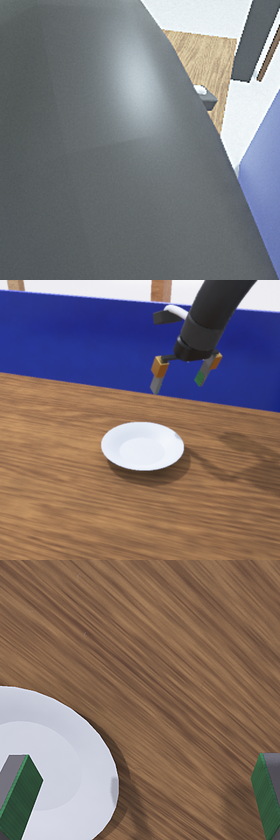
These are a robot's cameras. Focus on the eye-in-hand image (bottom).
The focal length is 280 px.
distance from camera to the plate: 9.0 in.
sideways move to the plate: Left by 3.2 in.
